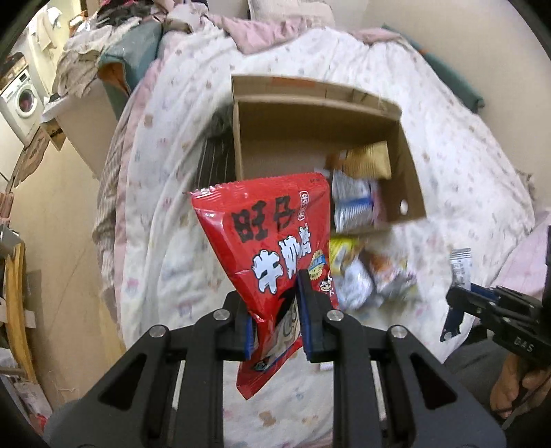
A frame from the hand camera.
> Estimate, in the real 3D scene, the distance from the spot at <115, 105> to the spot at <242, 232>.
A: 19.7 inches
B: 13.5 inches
A
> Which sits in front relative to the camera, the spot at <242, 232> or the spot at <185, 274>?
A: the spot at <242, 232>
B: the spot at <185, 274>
A
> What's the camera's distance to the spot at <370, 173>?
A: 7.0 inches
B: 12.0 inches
B
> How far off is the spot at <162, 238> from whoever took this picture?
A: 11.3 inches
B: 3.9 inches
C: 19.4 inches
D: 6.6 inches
A
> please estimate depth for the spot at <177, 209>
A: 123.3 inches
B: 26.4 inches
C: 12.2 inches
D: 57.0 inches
C
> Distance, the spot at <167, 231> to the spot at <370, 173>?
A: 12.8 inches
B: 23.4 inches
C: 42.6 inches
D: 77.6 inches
A
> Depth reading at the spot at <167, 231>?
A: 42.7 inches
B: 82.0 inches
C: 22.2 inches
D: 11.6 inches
D
